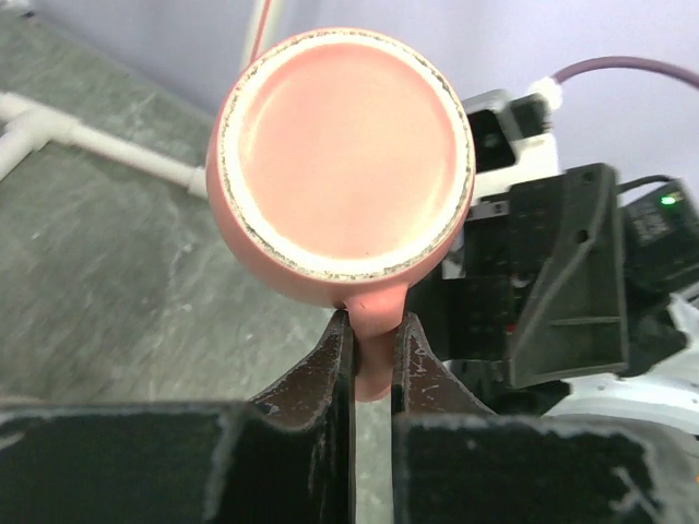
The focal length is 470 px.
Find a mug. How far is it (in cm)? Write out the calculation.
Pixel: (340, 153)
Endpoints: (284, 295), (397, 41)
Size in pixels = √((397 − 284)² + (295 − 41)²) = 278 px
True size ≈ 6.3 cm
Depth = focal length × true size / size in pixels = 470 × 6.3 / 278 = 10.7 cm
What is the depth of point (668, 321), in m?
0.366
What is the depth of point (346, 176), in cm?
10.5
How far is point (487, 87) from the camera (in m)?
0.574
